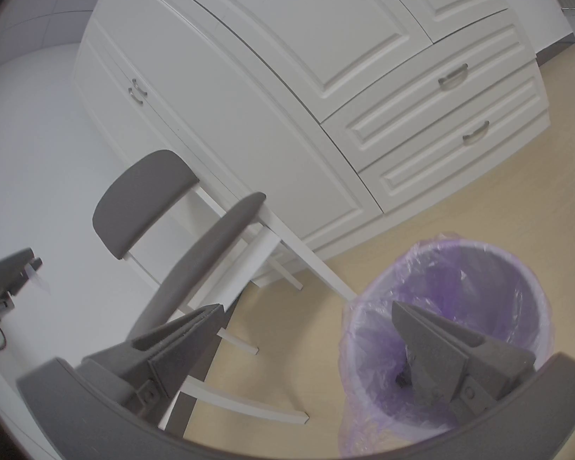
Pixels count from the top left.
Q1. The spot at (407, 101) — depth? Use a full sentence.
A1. In camera coordinates, the spot at (407, 101) has a depth of 34.9 cm.

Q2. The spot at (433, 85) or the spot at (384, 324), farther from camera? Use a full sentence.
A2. In this photo, of the spot at (433, 85) and the spot at (384, 324), the more distant one is the spot at (433, 85).

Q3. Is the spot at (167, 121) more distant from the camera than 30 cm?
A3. yes

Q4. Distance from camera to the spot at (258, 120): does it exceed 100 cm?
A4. no

